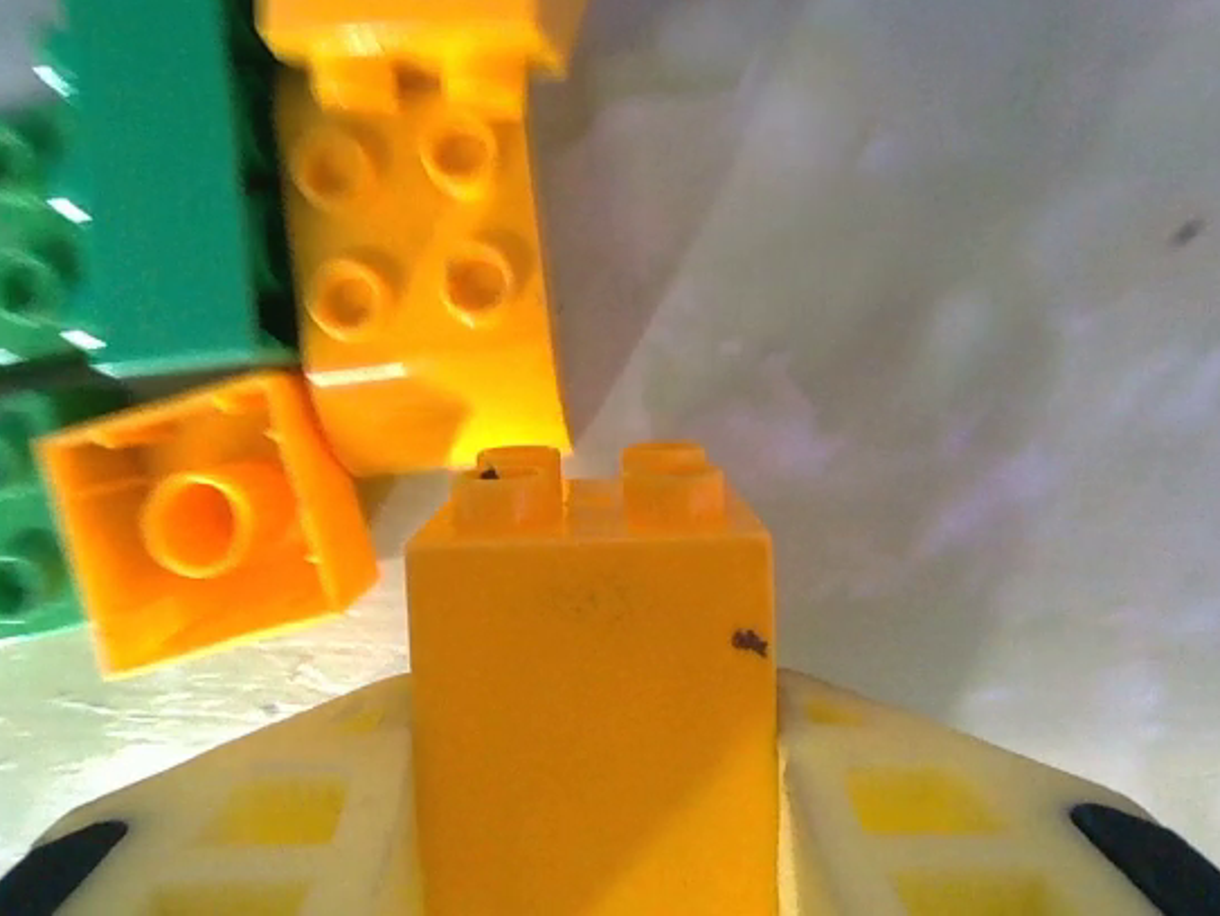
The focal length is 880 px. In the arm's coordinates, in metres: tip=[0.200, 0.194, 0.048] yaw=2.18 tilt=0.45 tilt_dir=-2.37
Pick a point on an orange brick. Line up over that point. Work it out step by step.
Orange brick: at (590, 701)
Going straight down, the gripper lands at: (596, 720)
Error right in the picture: about 0.001 m
Error up in the picture: about 0.009 m
Picture right, in the arm's axes = (cos(yaw), sin(yaw)) = (cos(2.18), sin(2.18)) = (-0.572, 0.820)
Picture up, in the arm's axes = (-sin(yaw), cos(yaw)) = (-0.820, -0.572)
Move = error right * picture right + error up * picture up = 0.001 * (-0.572, 0.820) + 0.009 * (-0.820, -0.572) = (-0.008, -0.004) m
Target = tip + move = (0.200, 0.194) + (-0.008, -0.004) = (0.192, 0.190) m
Distance to move = sqrt((-0.008)^2 + (-0.004)^2) = 0.009 m
Lined up before the move (within 0.02 m)? 0.009 < 0.02, so yes
